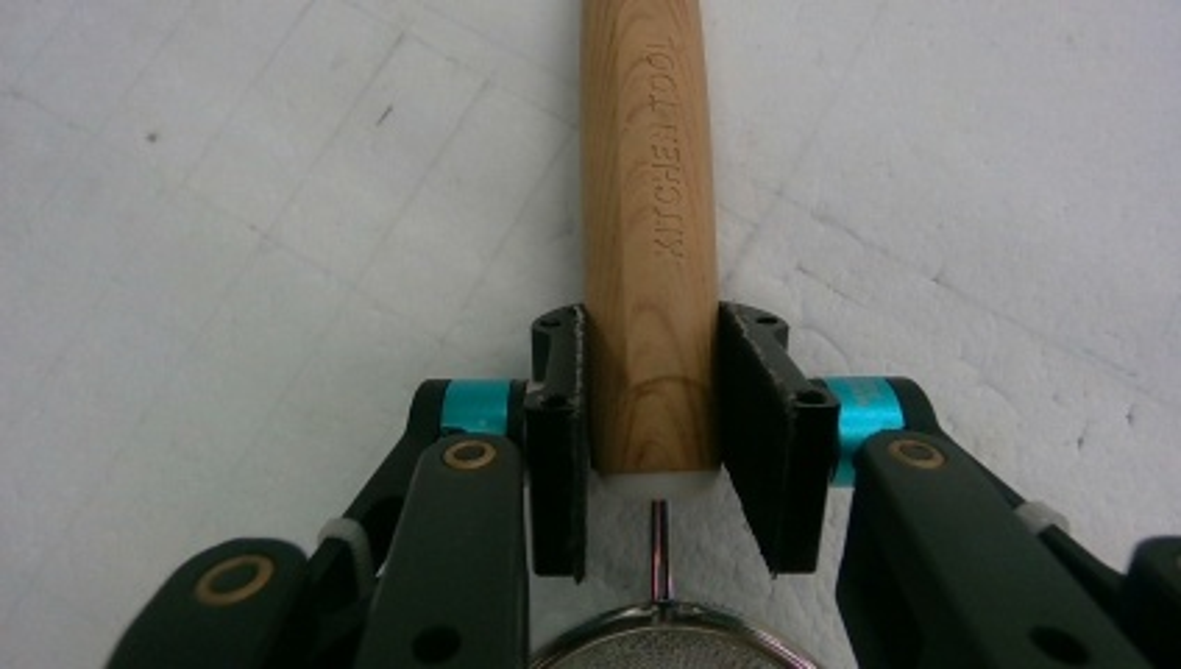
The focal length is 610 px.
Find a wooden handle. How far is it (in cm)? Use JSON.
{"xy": [644, 107], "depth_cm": 8.7}
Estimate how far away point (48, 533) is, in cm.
10.5
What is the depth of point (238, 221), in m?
0.11
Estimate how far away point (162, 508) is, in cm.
10.6
